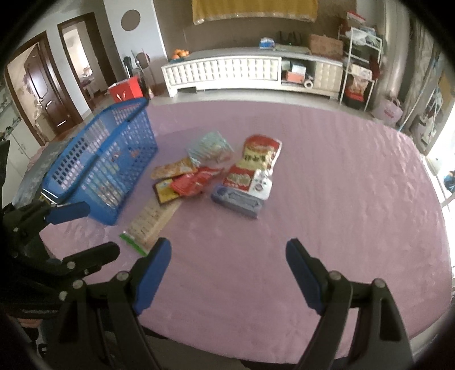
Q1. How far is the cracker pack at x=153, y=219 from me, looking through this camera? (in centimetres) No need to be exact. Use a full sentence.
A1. The cracker pack at x=153, y=219 has a depth from the camera of 27 centimetres.

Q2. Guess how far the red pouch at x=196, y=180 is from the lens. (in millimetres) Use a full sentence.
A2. The depth of the red pouch at x=196, y=180 is 295 millimetres.

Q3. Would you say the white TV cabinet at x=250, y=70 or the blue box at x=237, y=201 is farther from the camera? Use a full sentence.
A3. Between the white TV cabinet at x=250, y=70 and the blue box at x=237, y=201, the more distant from the lens is the white TV cabinet.

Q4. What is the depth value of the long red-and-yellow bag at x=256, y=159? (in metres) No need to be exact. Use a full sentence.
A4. In this image, the depth of the long red-and-yellow bag at x=256, y=159 is roughly 0.30 metres.

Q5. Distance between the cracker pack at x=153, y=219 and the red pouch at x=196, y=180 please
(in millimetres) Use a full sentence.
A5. In the real scene, the cracker pack at x=153, y=219 and the red pouch at x=196, y=180 are separated by 98 millimetres, point to point.

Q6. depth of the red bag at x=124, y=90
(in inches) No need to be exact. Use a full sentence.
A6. The z-distance from the camera to the red bag at x=124, y=90 is 58 inches.

